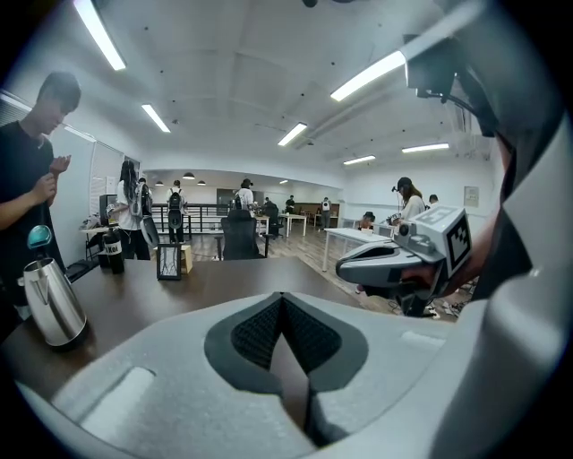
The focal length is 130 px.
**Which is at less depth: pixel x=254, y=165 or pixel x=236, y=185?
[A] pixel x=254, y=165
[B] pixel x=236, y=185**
A

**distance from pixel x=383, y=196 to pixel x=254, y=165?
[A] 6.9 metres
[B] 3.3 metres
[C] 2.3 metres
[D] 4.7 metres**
D

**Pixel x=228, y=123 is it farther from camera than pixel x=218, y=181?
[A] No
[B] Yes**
A

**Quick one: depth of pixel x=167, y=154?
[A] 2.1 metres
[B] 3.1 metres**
B

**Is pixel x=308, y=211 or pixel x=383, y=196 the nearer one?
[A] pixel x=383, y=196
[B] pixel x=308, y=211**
A

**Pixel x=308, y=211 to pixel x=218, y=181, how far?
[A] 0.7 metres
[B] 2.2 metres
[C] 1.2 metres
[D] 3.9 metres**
D

